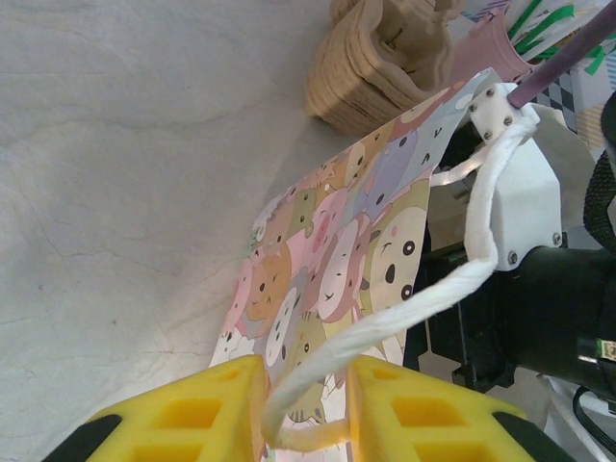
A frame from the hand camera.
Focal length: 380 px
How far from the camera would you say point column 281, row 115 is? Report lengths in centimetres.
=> 43.1 centimetres
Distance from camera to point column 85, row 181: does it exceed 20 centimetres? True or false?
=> true
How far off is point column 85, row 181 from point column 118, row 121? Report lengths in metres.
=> 0.065 metres
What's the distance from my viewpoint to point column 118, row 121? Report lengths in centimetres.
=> 34.4 centimetres
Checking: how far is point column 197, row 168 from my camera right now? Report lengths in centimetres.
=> 37.2 centimetres
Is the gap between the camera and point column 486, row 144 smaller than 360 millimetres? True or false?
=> true
